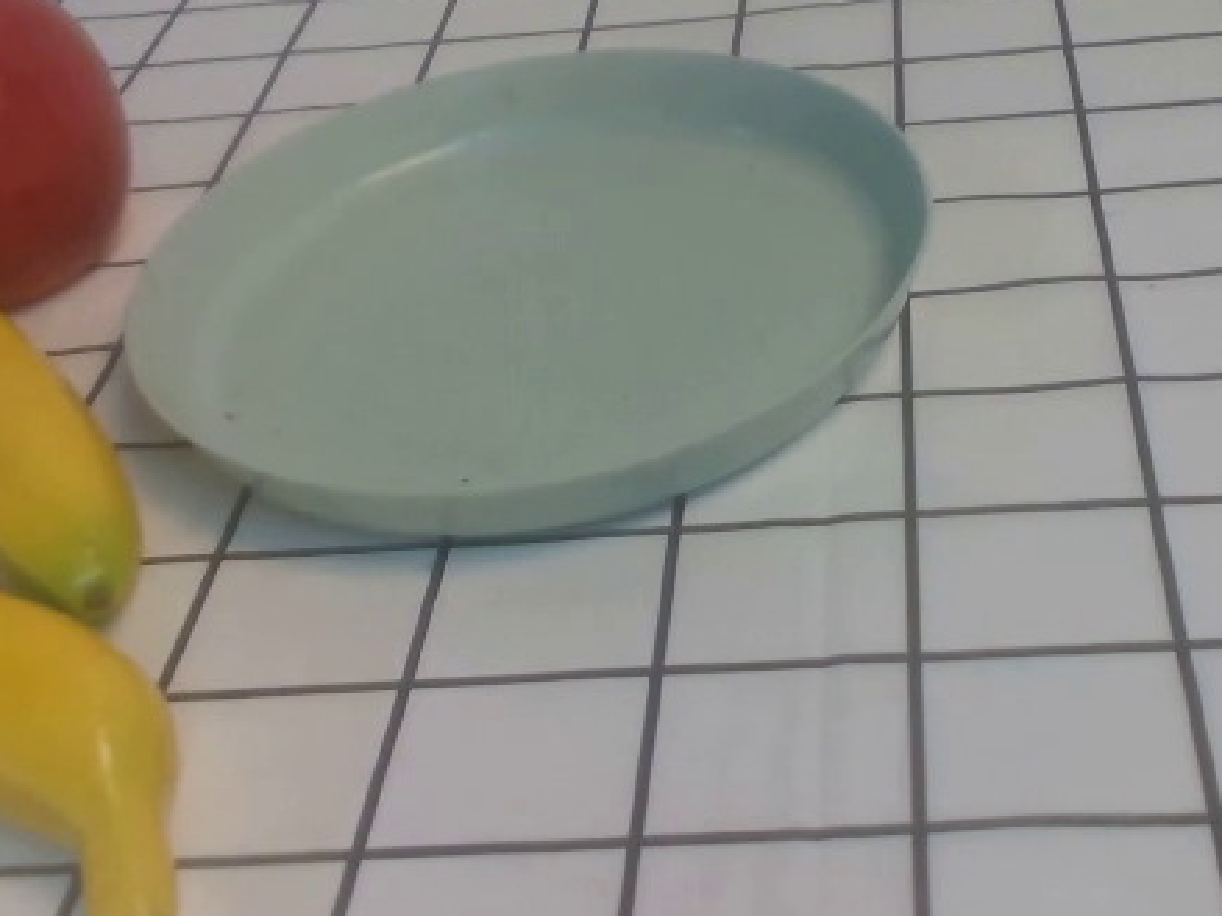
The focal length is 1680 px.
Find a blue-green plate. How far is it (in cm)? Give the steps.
Pixel: (524, 271)
Endpoints: (127, 339), (919, 256)
Size in pixels = sqrt((919 - 127)**2 + (339 - 256)**2) = 796 px
Actual size ~ 17.6 cm
Distance = focal length * actual size / size in pixels = 1680 * 17.6 / 796 = 37.1 cm
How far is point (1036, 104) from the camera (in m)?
0.439
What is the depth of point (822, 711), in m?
0.294
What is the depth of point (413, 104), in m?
0.443
